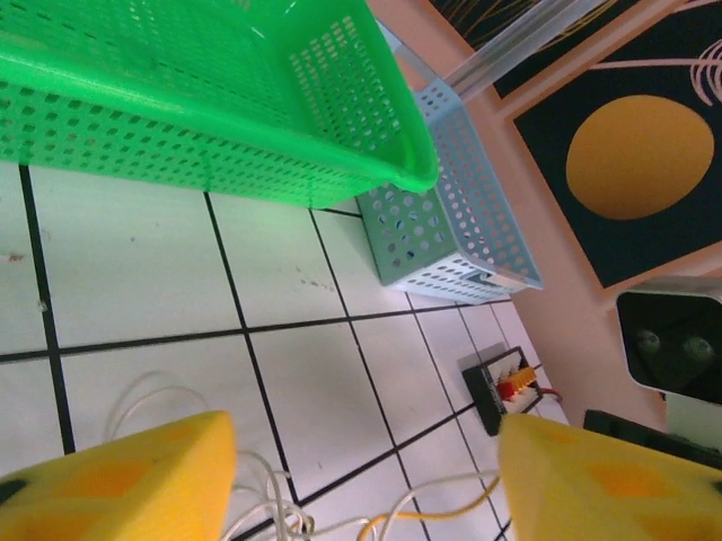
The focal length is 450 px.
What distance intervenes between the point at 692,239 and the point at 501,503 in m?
0.45

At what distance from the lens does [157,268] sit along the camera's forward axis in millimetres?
237

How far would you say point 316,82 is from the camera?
40.7 centimetres

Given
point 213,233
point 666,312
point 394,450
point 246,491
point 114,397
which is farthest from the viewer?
point 394,450

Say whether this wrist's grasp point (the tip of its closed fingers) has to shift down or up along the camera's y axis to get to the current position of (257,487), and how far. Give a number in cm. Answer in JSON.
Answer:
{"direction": "down", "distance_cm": 7.5}

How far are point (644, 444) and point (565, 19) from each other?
708 millimetres

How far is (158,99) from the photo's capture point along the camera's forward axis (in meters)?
0.15

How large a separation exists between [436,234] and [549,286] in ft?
1.34

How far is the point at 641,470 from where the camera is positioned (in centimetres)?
7.0

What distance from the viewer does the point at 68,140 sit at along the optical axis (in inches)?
7.28

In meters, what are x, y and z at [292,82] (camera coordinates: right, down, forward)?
(-0.062, -0.178, 0.416)

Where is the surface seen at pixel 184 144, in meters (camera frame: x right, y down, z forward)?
(-0.082, -0.060, 0.208)

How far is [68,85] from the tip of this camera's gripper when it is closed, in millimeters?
132

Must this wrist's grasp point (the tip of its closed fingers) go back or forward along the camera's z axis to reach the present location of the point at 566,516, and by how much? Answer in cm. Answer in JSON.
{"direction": "back", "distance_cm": 2.8}

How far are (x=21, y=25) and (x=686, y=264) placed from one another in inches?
28.63

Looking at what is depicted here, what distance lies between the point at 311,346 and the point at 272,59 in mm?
282

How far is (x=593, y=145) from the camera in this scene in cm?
66.3

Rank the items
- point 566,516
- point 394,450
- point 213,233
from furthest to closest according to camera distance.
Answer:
point 394,450 > point 213,233 > point 566,516

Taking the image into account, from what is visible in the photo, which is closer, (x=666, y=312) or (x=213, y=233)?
(x=666, y=312)

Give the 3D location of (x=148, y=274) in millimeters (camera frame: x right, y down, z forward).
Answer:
(-110, 1, 231)

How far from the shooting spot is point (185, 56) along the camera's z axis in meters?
0.33

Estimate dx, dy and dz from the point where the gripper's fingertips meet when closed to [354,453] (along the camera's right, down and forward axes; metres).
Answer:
(-0.004, 0.082, 0.191)

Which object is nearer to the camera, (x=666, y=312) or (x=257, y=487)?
(x=666, y=312)

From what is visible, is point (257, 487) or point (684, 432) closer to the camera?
point (684, 432)

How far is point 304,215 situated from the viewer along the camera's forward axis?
359 mm

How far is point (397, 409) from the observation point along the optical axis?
1.111 feet

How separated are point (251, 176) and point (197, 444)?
0.21 m
